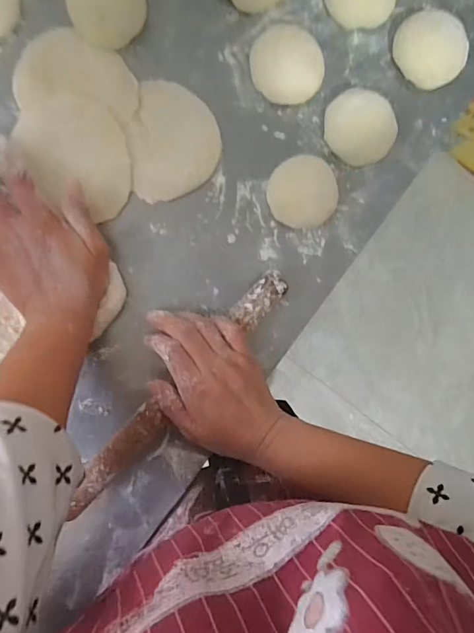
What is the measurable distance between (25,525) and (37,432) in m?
0.055

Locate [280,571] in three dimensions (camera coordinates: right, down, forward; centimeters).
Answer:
(2.0, 11.6, 19.6)

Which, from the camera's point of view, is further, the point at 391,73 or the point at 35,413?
the point at 391,73

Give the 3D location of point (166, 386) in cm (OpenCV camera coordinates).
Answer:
(-6.1, 6.1, 37.2)

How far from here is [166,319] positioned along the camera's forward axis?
15.05 inches

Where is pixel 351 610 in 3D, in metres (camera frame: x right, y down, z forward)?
(0.039, 0.099, 0.145)

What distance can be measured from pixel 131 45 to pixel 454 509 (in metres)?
0.464

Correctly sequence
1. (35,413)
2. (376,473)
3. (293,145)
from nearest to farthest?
1. (35,413)
2. (376,473)
3. (293,145)

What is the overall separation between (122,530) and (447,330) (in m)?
1.203

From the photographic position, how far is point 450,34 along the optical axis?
408mm

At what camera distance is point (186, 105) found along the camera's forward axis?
0.401 m

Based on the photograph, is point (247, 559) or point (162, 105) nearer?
point (247, 559)

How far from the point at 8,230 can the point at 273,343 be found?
253mm

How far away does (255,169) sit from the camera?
0.417 metres

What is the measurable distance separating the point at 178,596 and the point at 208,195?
328 millimetres

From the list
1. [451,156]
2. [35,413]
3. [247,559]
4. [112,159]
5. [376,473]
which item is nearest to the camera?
[247,559]

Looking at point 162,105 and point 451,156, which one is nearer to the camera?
point 162,105

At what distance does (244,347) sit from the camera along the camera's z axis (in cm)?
38.8

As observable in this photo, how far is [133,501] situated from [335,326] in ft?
3.190

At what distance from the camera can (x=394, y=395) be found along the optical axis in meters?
1.316

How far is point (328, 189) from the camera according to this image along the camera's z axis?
0.401m

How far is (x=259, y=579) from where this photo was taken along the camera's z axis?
0.635 ft

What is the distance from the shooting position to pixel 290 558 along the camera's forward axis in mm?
199
